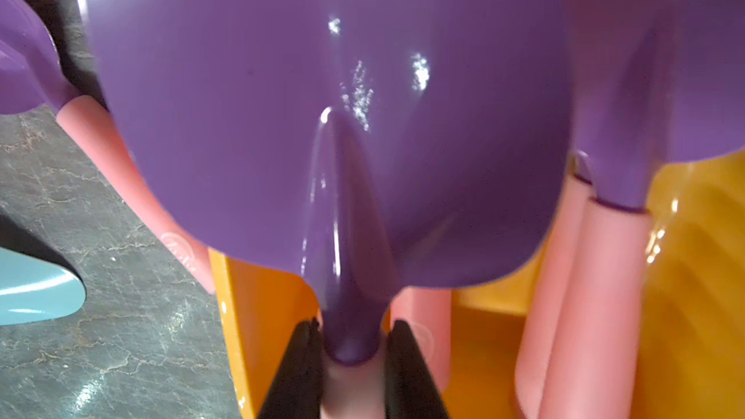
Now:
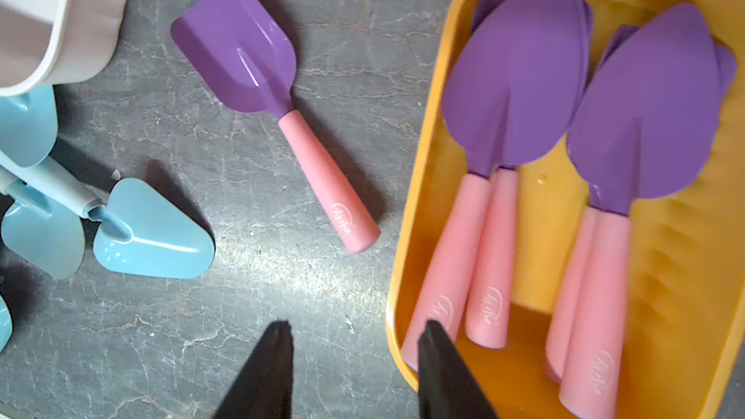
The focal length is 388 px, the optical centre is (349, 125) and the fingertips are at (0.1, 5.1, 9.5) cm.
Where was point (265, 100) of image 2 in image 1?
[36, 89]
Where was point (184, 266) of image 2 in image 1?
[53, 307]
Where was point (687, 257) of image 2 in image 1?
out of view
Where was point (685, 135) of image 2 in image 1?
out of view
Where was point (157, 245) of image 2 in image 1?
[3, 293]
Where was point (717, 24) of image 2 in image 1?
out of view
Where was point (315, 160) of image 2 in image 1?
[124, 173]
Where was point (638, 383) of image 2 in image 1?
out of view
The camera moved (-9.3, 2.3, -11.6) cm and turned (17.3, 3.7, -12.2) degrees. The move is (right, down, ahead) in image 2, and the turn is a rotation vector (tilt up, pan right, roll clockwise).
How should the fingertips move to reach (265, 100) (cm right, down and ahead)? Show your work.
Match in image 1: (36, 89)
Lens distortion: small
Corrected for the turn = (36, 89) rotated by (-17.3, -3.7, 12.2) degrees = (-2, 136)
Disparity in x = -2 − 265 = -267 px
Pixels from centre = -2 − 349 = -351 px
Depth = (focal length × move right − pixels from centre × move ahead) ÷ disparity = (388 × (-9.3) − (-351) × (-11.6)) ÷ (-267) = (-3608.4 − 4071.6) ÷ (-267) = -7680 ÷ (-267) = 28.8 cm
Right of the camera ≈ -6.3 cm
Down from the camera ≈ -1.7 cm
From the fingertips = (right, down, depth) − fingertips = (-6.3, -1.7, 28.8) − (0.1, 5.1, 9.5) = (-6.4, -6.8, 19.3) cm
If I closed now, would that point be between the fingertips? no
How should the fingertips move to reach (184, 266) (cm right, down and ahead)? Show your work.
Match in image 1: (53, 307)
Lens distortion: small
Corrected for the turn = (53, 307) rotated by (-17.3, -3.7, 12.2) degrees = (-110, 401)
Disparity in x = -110 − 184 = -294 px
Pixels from centre = -110 − 349 = -459 px
Depth = (focal length × move right − pixels from centre × move ahead) ÷ disparity = (388 × (-9.3) − (-459) × (-11.6)) ÷ (-294) = (-3608.4 − 5324.4) ÷ (-294) = -8932.8 ÷ (-294) = 30.4 cm
Right of the camera ≈ -13.0 cm
Down from the camera ≈ 10.4 cm
From the fingertips = (right, down, depth) − fingertips = (-13.0, 10.4, 30.4) − (0.1, 5.1, 9.5) = (-13.1, 5.3, 20.9) cm
If I closed now, would that point be between the fingertips? no
